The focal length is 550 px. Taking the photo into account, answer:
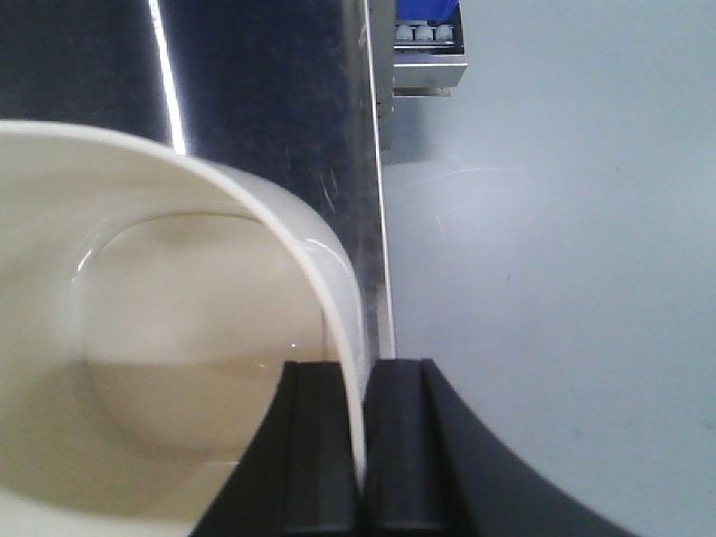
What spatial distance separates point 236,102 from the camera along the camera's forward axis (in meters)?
0.33

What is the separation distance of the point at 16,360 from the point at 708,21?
1370 mm

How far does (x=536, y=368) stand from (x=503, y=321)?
98mm

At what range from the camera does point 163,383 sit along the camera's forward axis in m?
0.19

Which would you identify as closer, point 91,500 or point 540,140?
point 91,500

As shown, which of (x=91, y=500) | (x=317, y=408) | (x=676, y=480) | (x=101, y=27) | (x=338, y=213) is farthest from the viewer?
(x=676, y=480)

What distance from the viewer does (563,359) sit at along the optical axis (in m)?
0.99

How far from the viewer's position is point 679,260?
1.03 m

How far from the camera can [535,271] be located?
3.392 ft

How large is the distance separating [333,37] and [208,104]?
87mm

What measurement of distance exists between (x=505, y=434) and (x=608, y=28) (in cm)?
83.9

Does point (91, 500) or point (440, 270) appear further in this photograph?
point (440, 270)

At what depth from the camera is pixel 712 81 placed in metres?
1.11

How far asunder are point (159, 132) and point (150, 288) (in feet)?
0.53

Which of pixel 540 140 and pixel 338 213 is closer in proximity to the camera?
pixel 338 213

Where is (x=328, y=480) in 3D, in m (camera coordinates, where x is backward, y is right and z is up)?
(-0.080, -0.004, -0.033)

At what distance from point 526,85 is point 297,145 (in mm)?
932

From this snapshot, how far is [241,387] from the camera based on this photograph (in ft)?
0.62

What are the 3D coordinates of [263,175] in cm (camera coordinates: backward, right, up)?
(-32.2, -5.5, 4.4)

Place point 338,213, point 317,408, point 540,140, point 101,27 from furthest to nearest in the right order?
point 540,140, point 101,27, point 338,213, point 317,408

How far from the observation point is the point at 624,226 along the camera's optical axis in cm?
104.6

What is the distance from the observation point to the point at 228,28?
1.123 ft

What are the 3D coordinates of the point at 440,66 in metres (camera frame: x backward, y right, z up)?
(-0.919, 0.137, 0.304)
